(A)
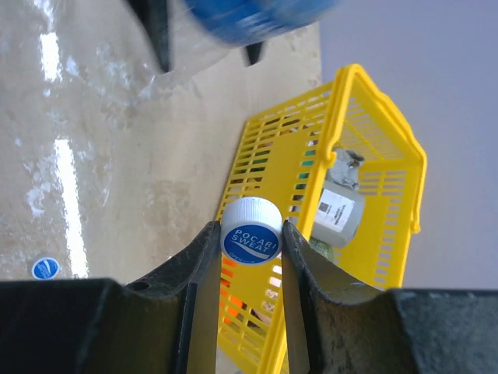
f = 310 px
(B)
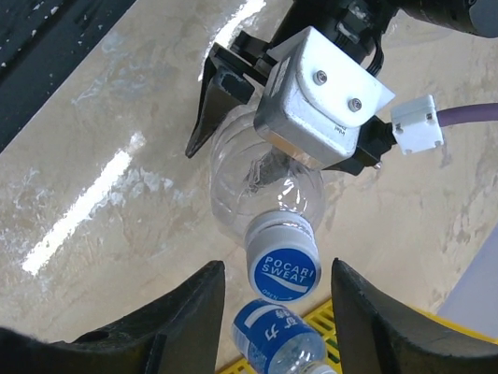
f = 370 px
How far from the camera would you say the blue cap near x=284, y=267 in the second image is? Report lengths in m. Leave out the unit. 0.144
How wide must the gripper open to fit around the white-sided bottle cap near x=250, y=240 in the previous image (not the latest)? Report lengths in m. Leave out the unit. 0.027
